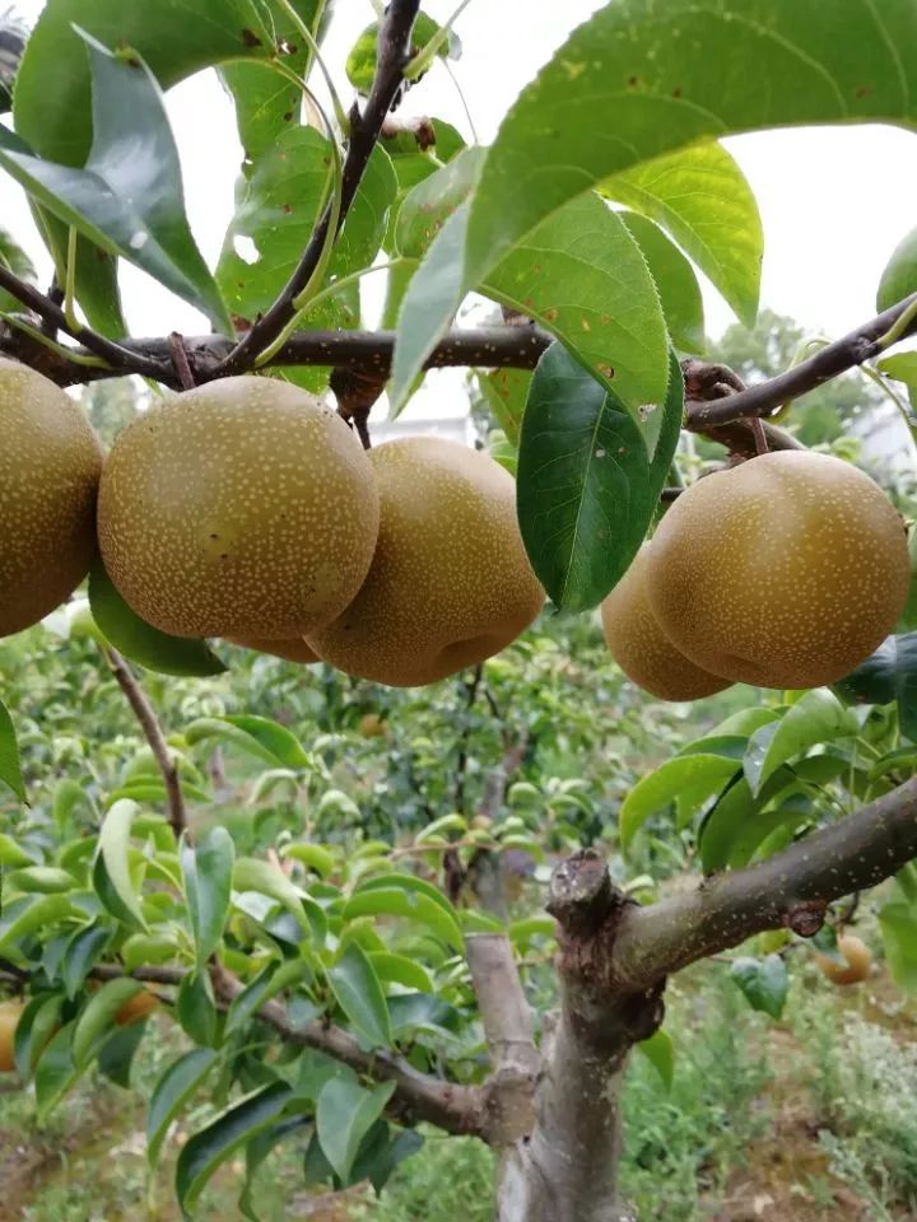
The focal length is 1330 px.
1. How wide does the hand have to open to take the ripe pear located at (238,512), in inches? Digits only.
3.4
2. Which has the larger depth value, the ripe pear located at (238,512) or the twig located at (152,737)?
twig
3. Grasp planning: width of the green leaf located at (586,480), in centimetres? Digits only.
4.7
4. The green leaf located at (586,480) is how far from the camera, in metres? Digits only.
0.451
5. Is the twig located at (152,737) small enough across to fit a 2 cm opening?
Yes.
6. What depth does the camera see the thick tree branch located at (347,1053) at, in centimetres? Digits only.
77.2
